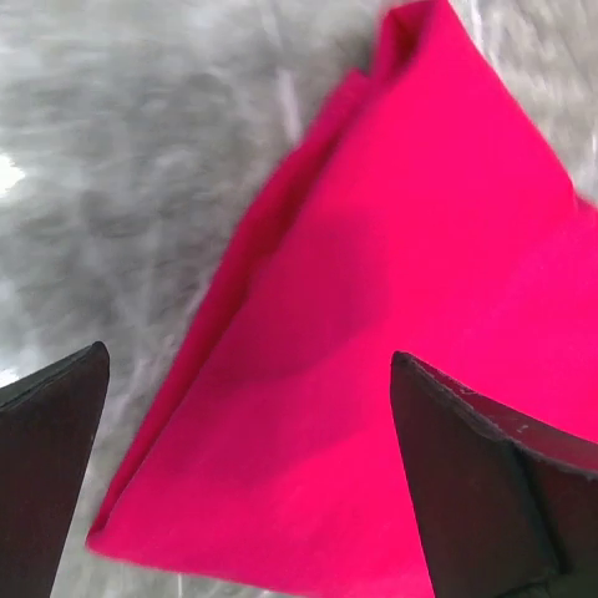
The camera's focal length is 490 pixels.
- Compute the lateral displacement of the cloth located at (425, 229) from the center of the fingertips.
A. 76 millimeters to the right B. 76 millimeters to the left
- A
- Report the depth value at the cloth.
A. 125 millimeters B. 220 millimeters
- B
